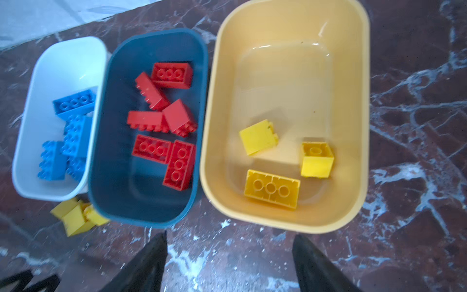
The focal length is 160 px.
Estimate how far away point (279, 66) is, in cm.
24.7
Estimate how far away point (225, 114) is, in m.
0.237
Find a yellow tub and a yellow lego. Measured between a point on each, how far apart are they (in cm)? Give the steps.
Yellow tub: pixel (291, 73), depth ≈ 24.3 cm
Yellow lego: pixel (270, 187), depth ≈ 21.1 cm
Difference across the image ≈ 15.5 cm
Depth difference = 24.3 - 21.1 = 3.2 cm
Distance = sqrt(difference across the image^2 + depth difference^2) = sqrt(15.5^2 + 3.2^2) = 15.8 cm
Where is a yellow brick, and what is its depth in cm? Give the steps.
Position in the image: (317, 153)
Edges: (317, 142), (317, 177)
Size in the image = 177 - 142 = 35 px
Real size ≈ 4.2 cm
Distance from the camera = focal length * real size / size in the image = 160 * 4.2 / 35 = 19.2 cm
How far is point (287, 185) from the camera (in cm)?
20.6
